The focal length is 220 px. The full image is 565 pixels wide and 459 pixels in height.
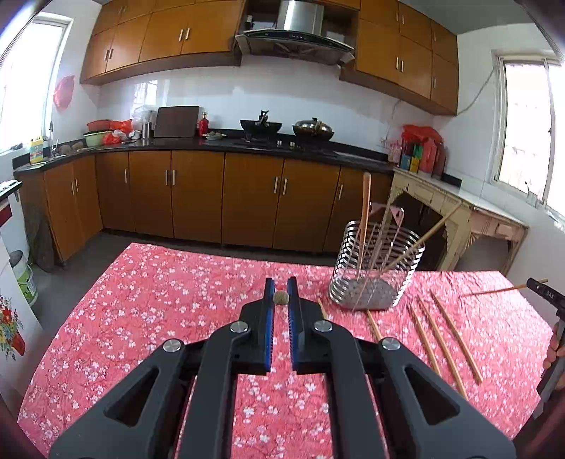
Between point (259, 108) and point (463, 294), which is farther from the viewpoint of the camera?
point (259, 108)

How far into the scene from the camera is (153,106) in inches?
59.15

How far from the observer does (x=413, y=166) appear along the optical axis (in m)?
1.626

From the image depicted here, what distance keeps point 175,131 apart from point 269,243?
4.054ft

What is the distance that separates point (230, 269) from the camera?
0.387 meters

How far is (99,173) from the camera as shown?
1200 mm

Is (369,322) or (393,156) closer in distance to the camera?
(369,322)

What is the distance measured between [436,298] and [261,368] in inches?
18.35

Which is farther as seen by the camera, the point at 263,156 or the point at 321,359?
the point at 263,156

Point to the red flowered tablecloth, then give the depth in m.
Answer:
(170, 304), 0.284 m

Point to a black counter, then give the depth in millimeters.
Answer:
(226,145), 1253 millimeters

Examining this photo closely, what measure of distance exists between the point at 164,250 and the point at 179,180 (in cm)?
105.1

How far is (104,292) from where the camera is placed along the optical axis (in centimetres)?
25.7

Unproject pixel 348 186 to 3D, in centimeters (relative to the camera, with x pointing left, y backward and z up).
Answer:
(-43.9, -137.0, 28.0)

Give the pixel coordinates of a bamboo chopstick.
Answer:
[281, 297]

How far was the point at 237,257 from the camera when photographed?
148.1cm

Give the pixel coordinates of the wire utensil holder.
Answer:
[376, 272]

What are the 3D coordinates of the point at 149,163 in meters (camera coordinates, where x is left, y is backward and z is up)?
(0.885, -1.218, 0.441)

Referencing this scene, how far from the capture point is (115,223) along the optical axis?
1.393m

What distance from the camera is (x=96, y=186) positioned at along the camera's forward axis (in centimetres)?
124.1

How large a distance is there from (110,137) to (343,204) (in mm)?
1991
